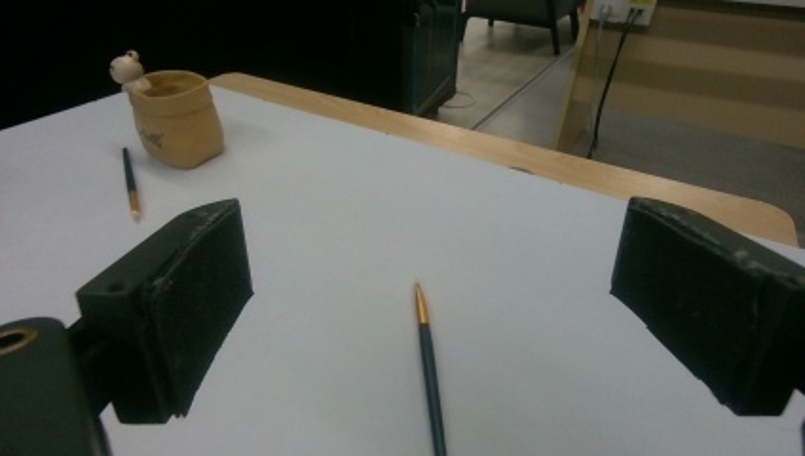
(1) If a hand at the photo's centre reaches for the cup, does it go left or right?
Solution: Left
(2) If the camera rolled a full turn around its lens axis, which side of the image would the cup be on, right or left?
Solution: Left
